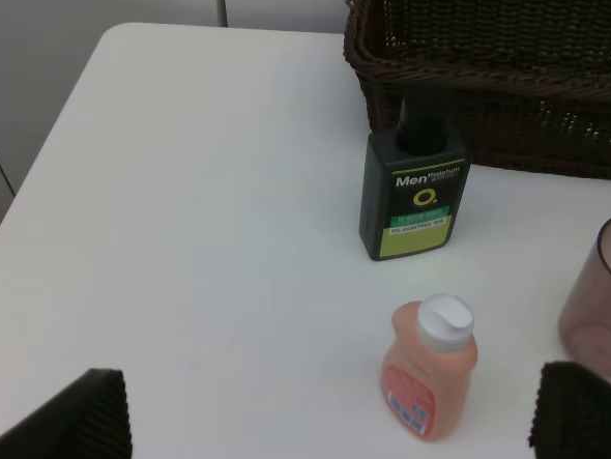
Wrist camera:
Question: Which is farther away in this picture, the spot at pixel (x=197, y=412) or the spot at pixel (x=583, y=131)?
Answer: the spot at pixel (x=583, y=131)

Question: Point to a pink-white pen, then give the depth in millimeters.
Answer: not visible

Question: Find out if the spot at pixel (x=477, y=2) is farther than 300 mm from the camera
Yes or no?
Answer: yes

Question: Do you see a pink white-capped bottle anywhere? Yes or no?
Answer: yes

Question: Where in the image can you see a dark green bottle?
Answer: (x=412, y=198)

Question: Distance of the dark brown basket at (x=495, y=74) from the lens? Give it in millimeters.
Answer: 501 mm

